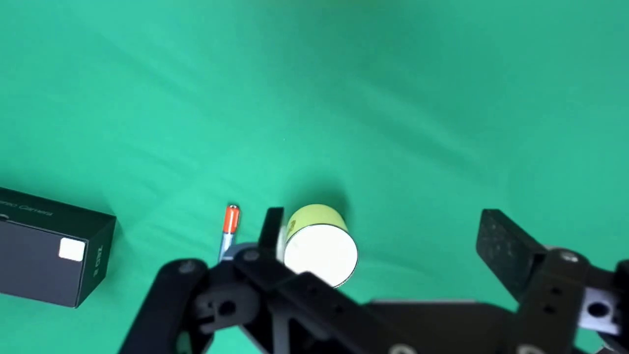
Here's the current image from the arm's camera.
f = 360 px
Relative to the camera, the mug located at 317,215 sits at a depth of 46.5 cm.
From the viewpoint of this photo, the point at 266,60 is 45.5 cm away.
From the marker located at 231,221 to the point at 266,60 it is 22.0 cm.
The estimated depth of the point at 334,44 from the camera is 45.5 cm.
Taking depth into account, the point at 112,206 and the mug located at 317,215 are 28.5 cm apart.
Between the point at 588,241 and the point at 112,206, the object deeper in the scene is the point at 588,241.
